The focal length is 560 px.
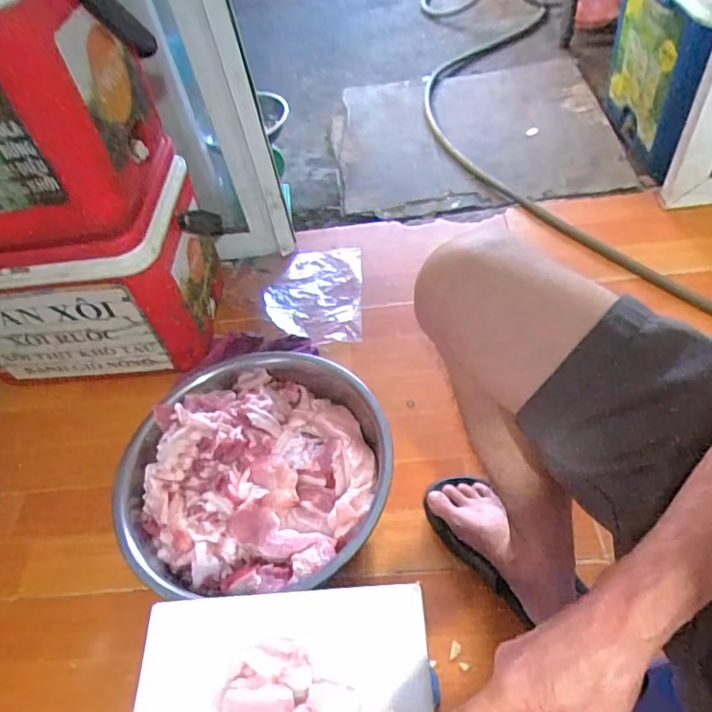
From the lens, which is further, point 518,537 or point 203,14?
point 203,14

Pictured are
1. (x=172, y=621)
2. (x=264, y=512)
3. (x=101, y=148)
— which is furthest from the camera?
(x=264, y=512)

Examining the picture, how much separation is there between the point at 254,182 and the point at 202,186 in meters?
0.204

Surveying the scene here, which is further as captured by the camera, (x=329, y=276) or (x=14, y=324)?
(x=329, y=276)

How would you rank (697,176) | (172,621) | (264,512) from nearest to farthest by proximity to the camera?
(172,621)
(264,512)
(697,176)

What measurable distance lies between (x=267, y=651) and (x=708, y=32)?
1089mm

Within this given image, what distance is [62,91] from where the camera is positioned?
596 mm

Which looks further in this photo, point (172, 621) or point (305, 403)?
point (305, 403)

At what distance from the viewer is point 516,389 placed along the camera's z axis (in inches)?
18.11

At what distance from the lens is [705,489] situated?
33.3 cm

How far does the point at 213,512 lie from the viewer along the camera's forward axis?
72.5 centimetres

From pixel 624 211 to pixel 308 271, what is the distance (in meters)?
0.637

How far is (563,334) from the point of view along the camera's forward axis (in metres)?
0.433

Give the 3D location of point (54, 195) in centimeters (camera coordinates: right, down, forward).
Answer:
(-35.4, -18.8, 65.3)

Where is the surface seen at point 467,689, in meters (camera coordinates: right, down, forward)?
(0.131, 0.392, 0.654)

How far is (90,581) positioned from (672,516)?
2.490 feet

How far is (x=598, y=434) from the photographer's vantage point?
424mm

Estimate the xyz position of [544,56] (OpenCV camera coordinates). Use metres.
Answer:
(0.509, -0.810, 1.505)

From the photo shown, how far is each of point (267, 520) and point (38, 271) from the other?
0.478 m

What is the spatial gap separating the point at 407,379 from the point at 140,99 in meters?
0.565

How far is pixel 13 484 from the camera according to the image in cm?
91.2

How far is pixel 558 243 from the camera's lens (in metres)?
1.057

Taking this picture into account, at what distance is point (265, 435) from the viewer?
30.76 inches
